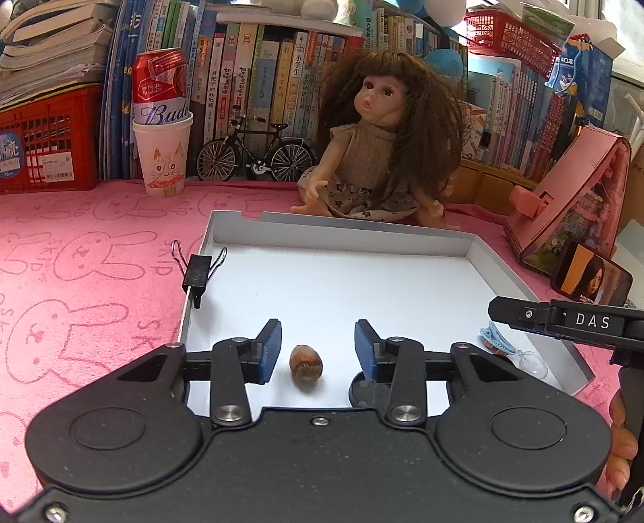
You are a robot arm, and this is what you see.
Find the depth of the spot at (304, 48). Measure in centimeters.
About 36.0 centimeters
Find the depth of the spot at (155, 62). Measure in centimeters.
About 24.0 centimeters
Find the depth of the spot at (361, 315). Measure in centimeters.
About 23.2 centimeters
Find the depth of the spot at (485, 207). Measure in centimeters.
About 51.1 centimeters
